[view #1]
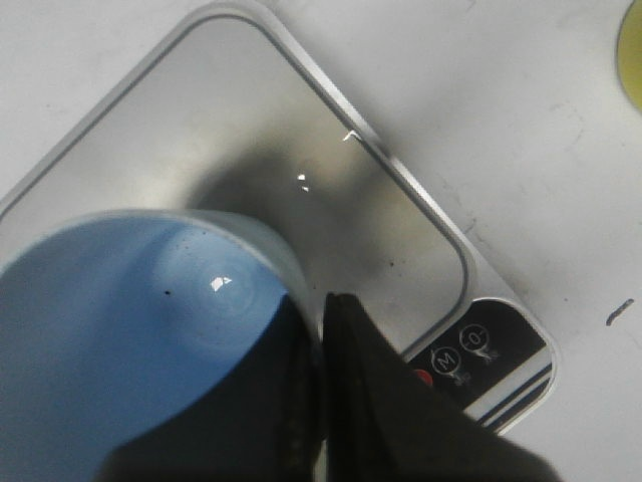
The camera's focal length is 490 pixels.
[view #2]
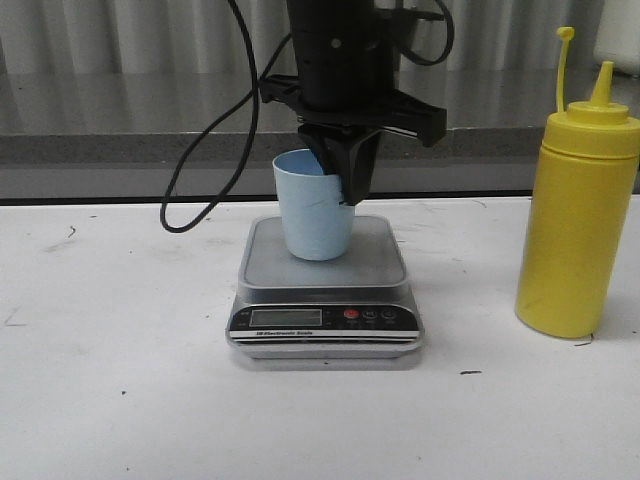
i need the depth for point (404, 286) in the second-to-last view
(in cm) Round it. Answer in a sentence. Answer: Relative to the camera, point (404, 286) in the second-to-last view sits at a depth of 18 cm.
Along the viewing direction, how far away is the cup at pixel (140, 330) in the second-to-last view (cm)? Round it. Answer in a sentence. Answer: The cup at pixel (140, 330) in the second-to-last view has a depth from the camera of 16 cm.
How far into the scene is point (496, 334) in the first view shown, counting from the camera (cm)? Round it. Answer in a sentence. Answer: Looking through the camera, point (496, 334) in the first view shown is about 19 cm away.
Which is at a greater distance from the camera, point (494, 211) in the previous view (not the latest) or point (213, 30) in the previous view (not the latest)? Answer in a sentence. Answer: Of point (494, 211) in the previous view (not the latest) and point (213, 30) in the previous view (not the latest), the more distant from the viewpoint is point (494, 211) in the previous view (not the latest).
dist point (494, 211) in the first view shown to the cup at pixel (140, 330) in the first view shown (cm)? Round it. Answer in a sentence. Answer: The vector from point (494, 211) in the first view shown to the cup at pixel (140, 330) in the first view shown has a length of 14 cm.
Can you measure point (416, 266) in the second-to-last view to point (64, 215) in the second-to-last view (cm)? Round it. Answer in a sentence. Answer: The real-world distance between point (416, 266) in the second-to-last view and point (64, 215) in the second-to-last view is approximately 13 cm.
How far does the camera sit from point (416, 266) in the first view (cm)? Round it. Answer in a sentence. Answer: The camera sees point (416, 266) in the first view at a depth of 18 cm.
